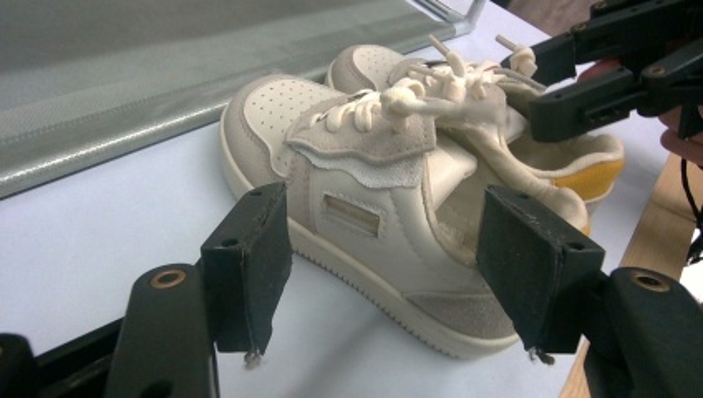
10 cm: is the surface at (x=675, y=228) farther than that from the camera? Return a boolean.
true
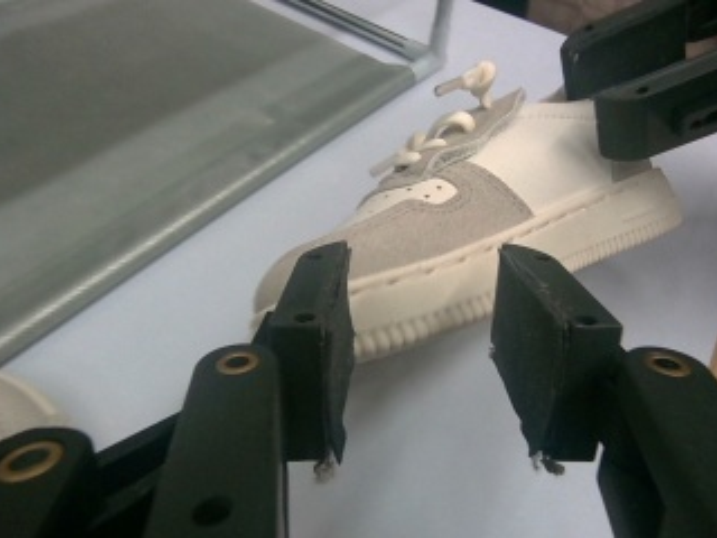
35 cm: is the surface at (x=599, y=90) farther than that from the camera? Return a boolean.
false
